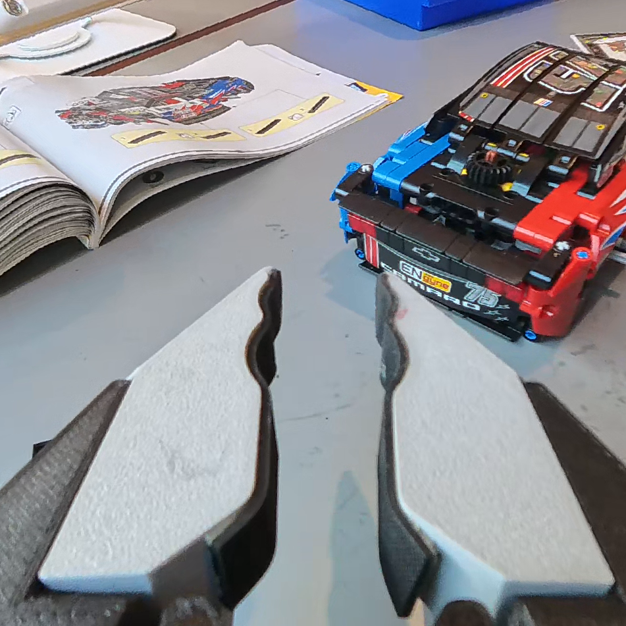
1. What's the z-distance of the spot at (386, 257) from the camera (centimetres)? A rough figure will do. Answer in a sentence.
I'd estimate 26 cm.
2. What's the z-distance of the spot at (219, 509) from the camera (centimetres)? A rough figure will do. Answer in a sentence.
I'd estimate 7 cm.
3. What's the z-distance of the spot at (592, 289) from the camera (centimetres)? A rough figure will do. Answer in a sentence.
I'd estimate 25 cm.
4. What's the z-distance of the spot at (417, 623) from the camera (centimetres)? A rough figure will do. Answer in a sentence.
I'd estimate 16 cm.
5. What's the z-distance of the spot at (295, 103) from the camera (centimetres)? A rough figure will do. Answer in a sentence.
I'd estimate 43 cm.
